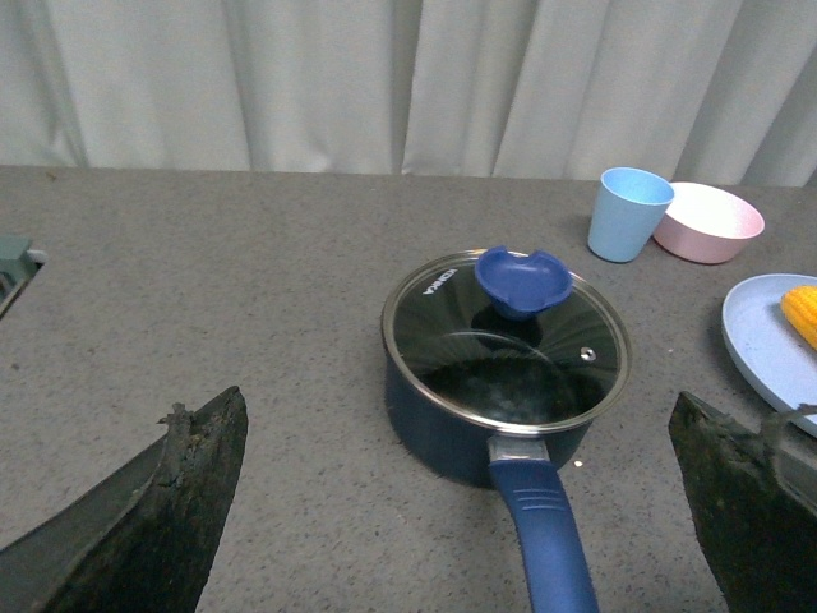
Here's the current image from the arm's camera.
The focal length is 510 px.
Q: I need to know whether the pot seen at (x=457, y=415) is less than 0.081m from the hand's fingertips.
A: No
